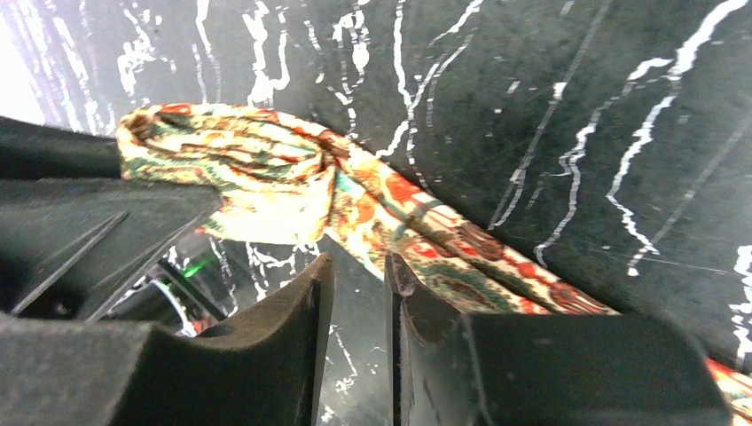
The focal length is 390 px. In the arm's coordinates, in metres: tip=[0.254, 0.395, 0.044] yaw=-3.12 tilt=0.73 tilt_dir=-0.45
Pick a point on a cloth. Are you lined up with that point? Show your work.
Cloth: pixel (306, 186)
Going straight down, the gripper lands at: (385, 239)
Error right in the image: about -0.031 m
Error up in the image: about 0.021 m
Image right, in the arm's axes = (cos(yaw), sin(yaw)) = (cos(-3.12), sin(-3.12)) = (-1.000, -0.022)
Image up, in the arm's axes = (-sin(yaw), cos(yaw)) = (0.022, -1.000)
Move = error right * image right + error up * image up = -0.031 * (-1.000, -0.022) + 0.021 * (0.022, -1.000) = (0.031, -0.020) m
New position = tip + move = (0.254, 0.395) + (0.031, -0.020) = (0.285, 0.375) m
Length of the move = sqrt(0.031^2 + (-0.020)^2) = 0.037 m
Lined up (within 0.02 m)? 0.037 >= 0.02, so no
